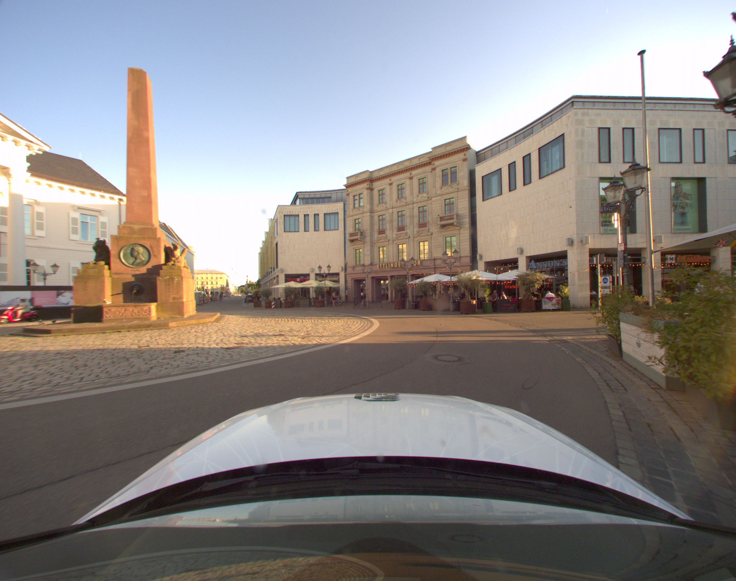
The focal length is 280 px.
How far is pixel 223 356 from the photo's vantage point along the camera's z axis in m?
6.32

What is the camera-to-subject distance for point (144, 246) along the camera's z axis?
39.8 feet

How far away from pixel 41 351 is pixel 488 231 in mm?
28944

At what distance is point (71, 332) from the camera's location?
31.0 ft

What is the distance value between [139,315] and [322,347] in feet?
30.1

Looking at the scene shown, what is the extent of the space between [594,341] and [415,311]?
1370 centimetres

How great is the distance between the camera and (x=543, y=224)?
2193cm

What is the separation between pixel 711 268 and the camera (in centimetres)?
319

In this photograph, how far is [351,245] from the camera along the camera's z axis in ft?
123

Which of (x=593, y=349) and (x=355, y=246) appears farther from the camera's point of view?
(x=355, y=246)

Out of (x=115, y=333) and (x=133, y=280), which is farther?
(x=133, y=280)

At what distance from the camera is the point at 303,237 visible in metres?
39.8

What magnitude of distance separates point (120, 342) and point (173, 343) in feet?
5.42

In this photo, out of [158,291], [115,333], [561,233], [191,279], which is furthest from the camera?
[561,233]

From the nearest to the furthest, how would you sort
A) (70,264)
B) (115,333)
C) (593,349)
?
(593,349), (115,333), (70,264)

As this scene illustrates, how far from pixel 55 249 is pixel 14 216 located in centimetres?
585

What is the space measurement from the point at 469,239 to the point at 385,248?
11.1 metres

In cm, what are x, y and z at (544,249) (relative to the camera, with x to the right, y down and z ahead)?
(1362, -309, 2193)

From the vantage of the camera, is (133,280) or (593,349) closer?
(593,349)

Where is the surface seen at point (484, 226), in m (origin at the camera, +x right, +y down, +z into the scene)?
(11.07, -6.09, 27.38)

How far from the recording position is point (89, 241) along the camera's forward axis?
30298 mm

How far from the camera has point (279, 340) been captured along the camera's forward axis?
27.1ft

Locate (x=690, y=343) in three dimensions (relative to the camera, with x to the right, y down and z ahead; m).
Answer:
(3.59, 0.61, 3.12)
